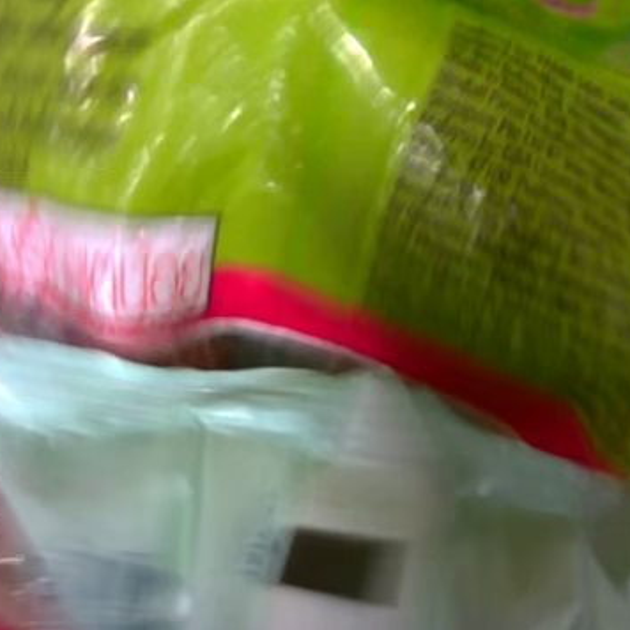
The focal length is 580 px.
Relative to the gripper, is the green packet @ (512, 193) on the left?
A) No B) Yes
A
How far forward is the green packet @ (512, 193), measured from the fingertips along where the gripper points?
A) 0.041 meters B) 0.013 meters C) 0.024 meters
A
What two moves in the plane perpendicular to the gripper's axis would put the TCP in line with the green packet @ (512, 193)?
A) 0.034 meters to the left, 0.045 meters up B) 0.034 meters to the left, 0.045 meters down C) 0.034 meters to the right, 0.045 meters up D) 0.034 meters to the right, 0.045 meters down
C
